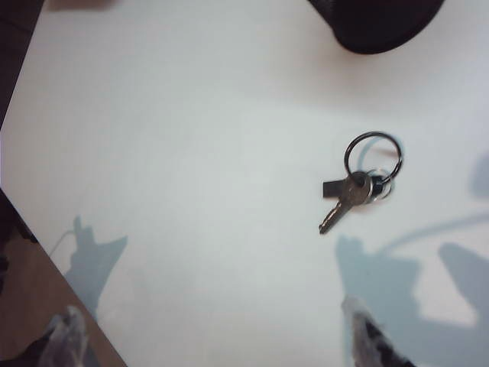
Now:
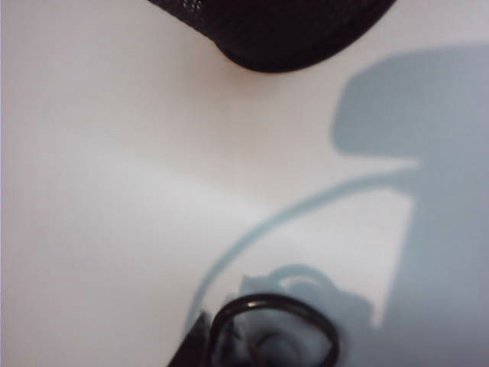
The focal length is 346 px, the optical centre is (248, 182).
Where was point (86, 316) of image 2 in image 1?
[244, 193]
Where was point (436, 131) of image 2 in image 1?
[452, 77]
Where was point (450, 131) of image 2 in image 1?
[458, 77]
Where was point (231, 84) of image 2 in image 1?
[350, 62]
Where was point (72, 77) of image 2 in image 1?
[239, 63]
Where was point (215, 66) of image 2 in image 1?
[341, 54]
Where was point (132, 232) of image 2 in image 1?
[281, 143]
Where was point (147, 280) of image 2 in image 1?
[290, 166]
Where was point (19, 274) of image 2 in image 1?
[188, 180]
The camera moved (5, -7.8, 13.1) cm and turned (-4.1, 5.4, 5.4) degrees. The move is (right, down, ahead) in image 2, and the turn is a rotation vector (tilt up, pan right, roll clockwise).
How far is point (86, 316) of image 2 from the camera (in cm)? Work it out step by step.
Same point in image 1: (244, 193)
Lens distortion: small
Without the rotation = (244, 193) rotated by (4.1, -5.4, -5.4) degrees = (211, 170)
Parallax in y = 170 - 316 = -146 px
Pixels from centre = 170 - 182 = -12 px
Depth = (focal length * move down - pixels from centre * move ahead) / parallax = (346 * (-7.8) - (-12) * 13.1) / (-146) = (-2698.8 - (-157.2)) / (-146) = -2541.6 / (-146) = 17.4 cm
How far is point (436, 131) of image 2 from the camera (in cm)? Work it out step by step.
Same point in image 1: (452, 77)
Lens distortion: small
Without the rotation = (452, 77) rotated by (4.1, -5.4, -5.4) degrees = (403, 38)
Parallax in y = 38 - 131 = -93 px
Pixels from centre = 38 - 182 = -144 px
Depth = (focal length * move down - pixels from centre * move ahead) / parallax = (346 * (-7.8) - (-144) * 13.1) / (-93) = (-2698.8 - (-1886.4)) / (-93) = -812.4 / (-93) = 8.7 cm
